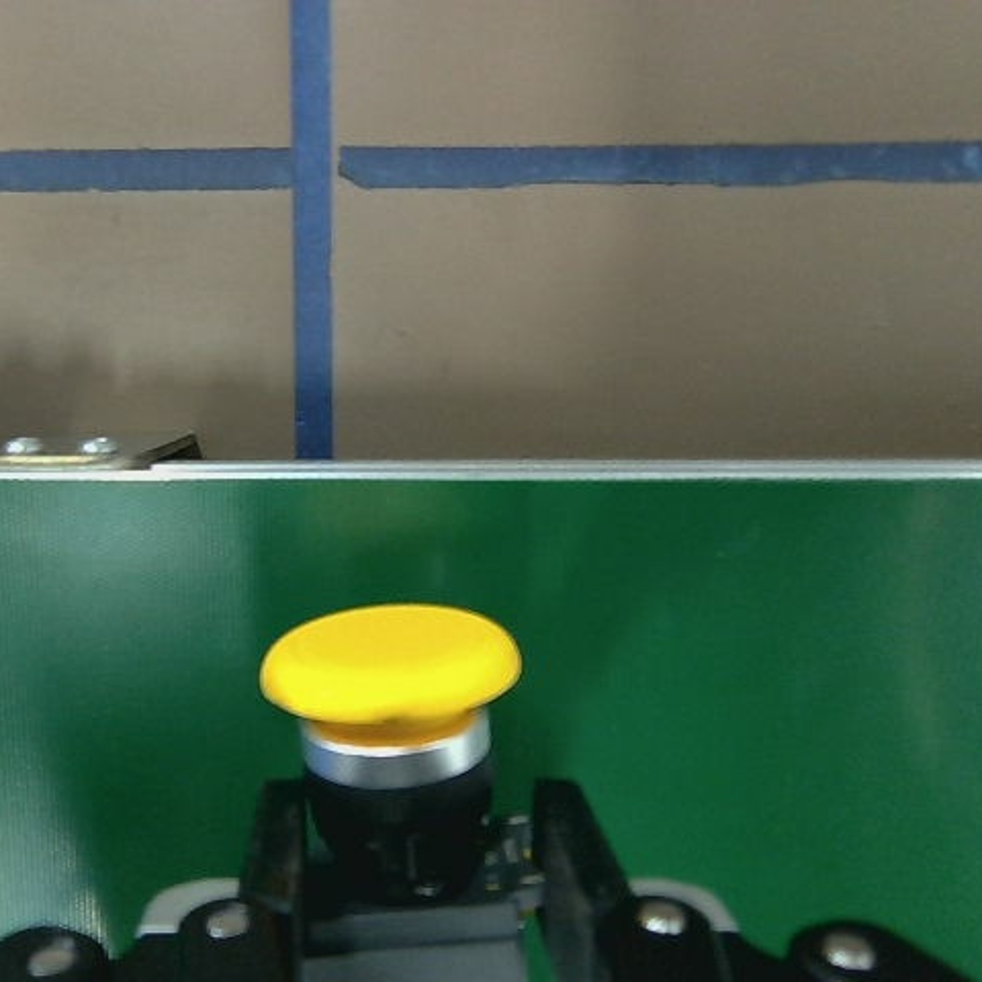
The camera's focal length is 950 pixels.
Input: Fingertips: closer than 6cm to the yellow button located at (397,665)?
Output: yes
